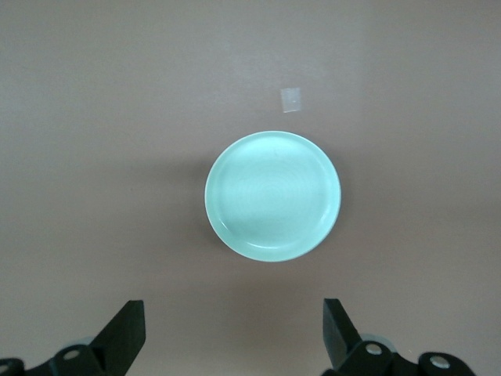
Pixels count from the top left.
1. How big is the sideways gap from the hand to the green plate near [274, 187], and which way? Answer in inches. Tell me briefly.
I'd say 1.6 inches right.
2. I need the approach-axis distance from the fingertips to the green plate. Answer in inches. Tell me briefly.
Approximately 10.5 inches.
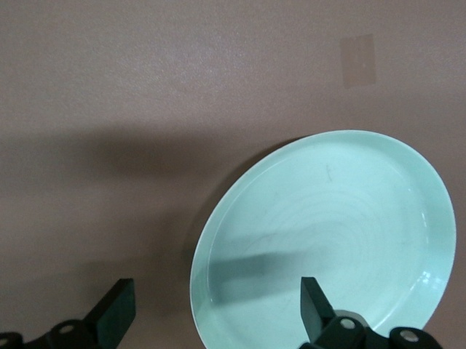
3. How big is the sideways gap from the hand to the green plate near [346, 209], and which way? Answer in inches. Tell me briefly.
I'd say 3.3 inches right.
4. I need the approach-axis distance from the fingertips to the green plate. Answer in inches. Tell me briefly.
Approximately 1.1 inches.
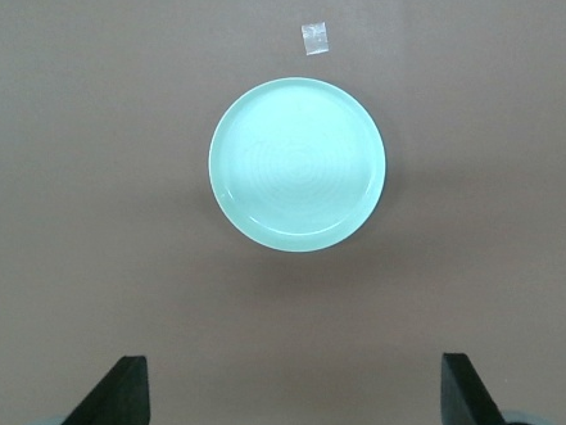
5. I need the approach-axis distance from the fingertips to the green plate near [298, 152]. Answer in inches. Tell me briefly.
Approximately 14.8 inches.
